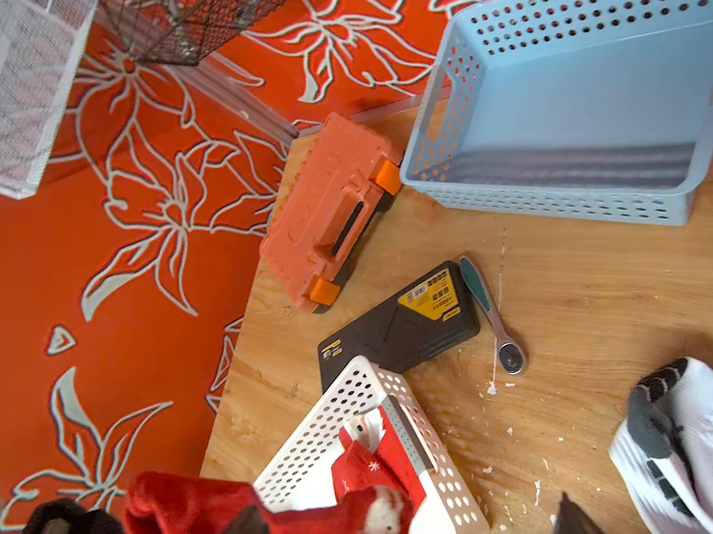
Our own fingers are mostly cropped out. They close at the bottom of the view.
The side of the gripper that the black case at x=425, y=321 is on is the right.
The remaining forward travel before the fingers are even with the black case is 34.7 centimeters.
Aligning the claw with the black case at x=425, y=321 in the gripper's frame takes 1.3 centimeters right and 13.7 centimeters down.
